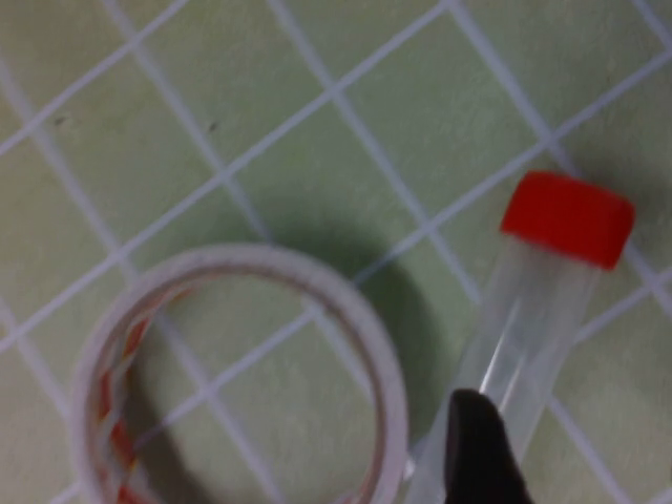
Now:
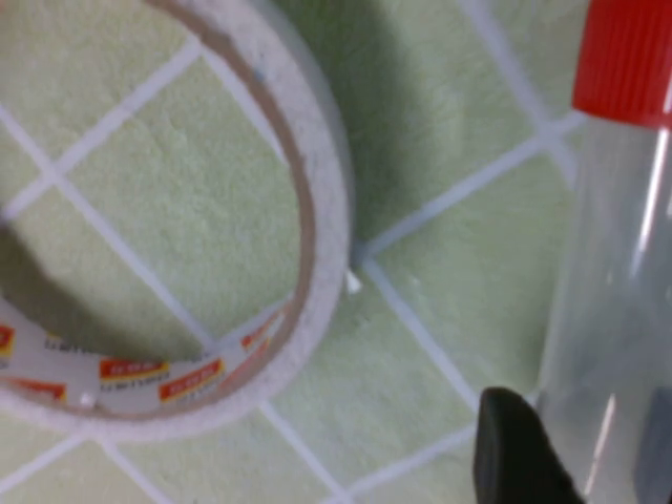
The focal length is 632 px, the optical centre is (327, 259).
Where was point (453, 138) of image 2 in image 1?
[470, 372]
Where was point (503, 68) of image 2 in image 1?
[498, 330]
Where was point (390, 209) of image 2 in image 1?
[429, 421]
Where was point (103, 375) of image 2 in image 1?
out of view
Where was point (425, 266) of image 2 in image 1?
hidden
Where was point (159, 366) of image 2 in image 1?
out of view
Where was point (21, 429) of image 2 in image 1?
out of view
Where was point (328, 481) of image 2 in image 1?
out of view
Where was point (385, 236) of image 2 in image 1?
[426, 442]
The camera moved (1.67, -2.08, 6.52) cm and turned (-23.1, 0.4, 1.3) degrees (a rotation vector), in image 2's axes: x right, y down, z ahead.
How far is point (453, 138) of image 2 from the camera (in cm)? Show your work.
Match in image 1: (470, 372)
Lens distortion: small
Corrected for the turn = (470, 372) rotated by (23.1, -0.4, -1.3) degrees = (466, 110)
Disparity in y = 110 - 138 = -28 px
Pixels from centre = 110 - 259 = -149 px
Depth = (focal length * move down - pixels from centre * move ahead) / disparity = (632 * (-2.08) - (-149) * 6.52) / (-28) = (-1314.56 - (-971.48)) / (-28) = -343.08 / (-28) = 12.3 cm
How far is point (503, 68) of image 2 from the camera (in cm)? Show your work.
Match in image 1: (498, 330)
Lens distortion: small
Corrected for the turn = (498, 330) rotated by (23.1, -0.4, -1.3) degrees = (498, 66)
Disparity in x = 498 - 503 = -5 px, too small to triangulate
Depth ~ 11.3 cm
